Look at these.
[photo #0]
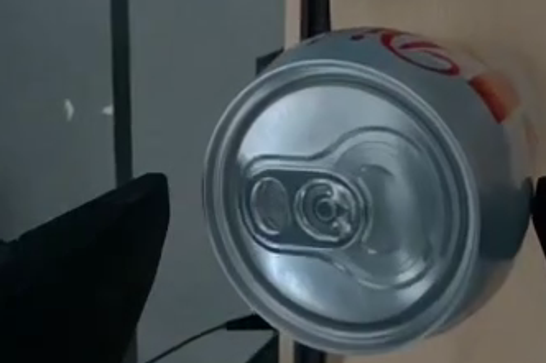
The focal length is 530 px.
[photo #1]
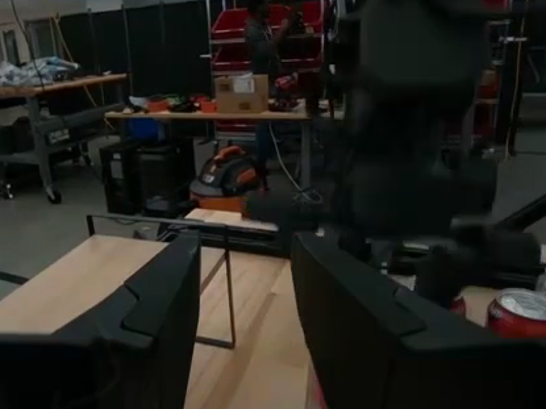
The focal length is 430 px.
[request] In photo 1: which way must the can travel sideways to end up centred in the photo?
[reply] left
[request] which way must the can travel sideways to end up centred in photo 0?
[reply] left
